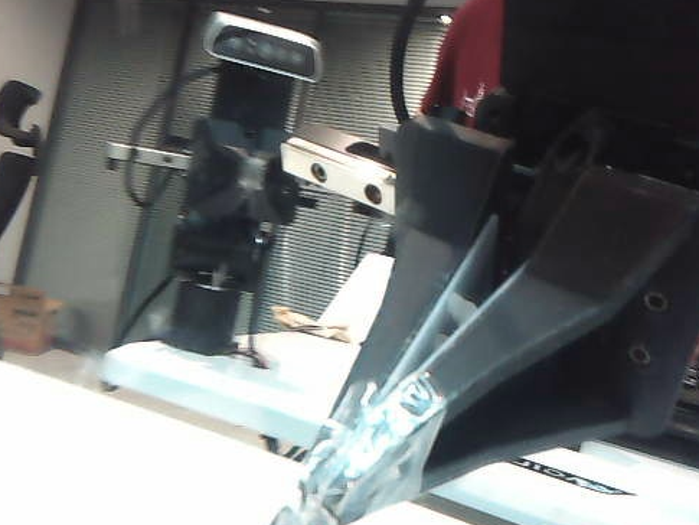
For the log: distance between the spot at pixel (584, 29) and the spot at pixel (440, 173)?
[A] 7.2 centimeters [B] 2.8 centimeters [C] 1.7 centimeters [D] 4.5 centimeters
D
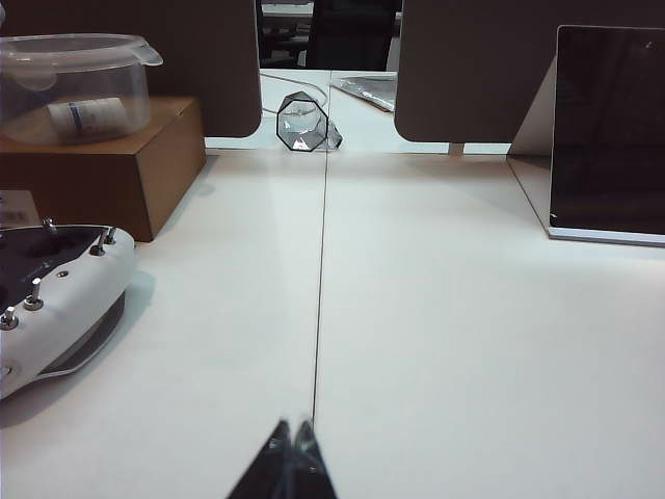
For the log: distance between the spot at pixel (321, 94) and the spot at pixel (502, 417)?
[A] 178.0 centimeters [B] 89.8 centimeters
B
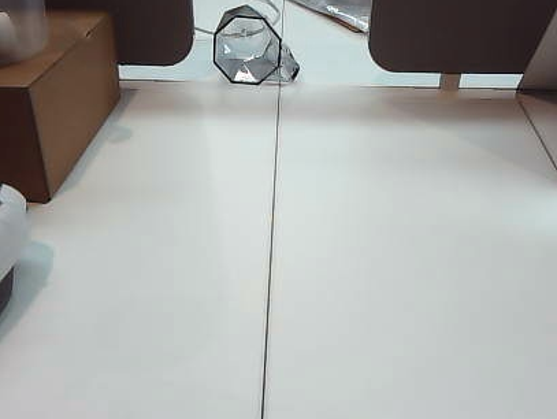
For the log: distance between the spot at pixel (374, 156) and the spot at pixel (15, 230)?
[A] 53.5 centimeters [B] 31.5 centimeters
B
